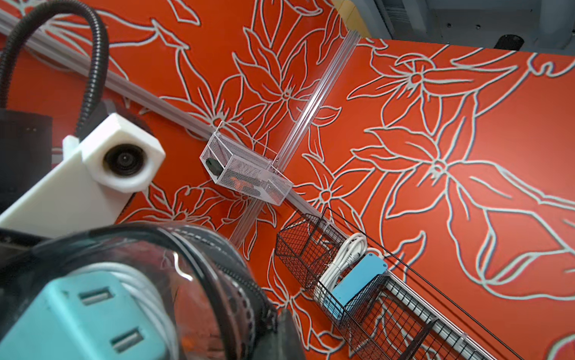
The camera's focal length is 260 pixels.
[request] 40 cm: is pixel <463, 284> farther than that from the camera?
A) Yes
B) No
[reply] A)
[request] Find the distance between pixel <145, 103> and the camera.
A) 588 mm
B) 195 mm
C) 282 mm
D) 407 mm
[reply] A)
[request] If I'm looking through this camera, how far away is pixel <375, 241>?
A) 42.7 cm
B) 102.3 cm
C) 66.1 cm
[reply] C)
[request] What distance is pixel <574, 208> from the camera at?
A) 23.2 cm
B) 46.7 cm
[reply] B)
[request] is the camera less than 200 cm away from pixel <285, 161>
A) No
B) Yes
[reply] B)
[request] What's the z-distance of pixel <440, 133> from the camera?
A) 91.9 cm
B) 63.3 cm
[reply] B)
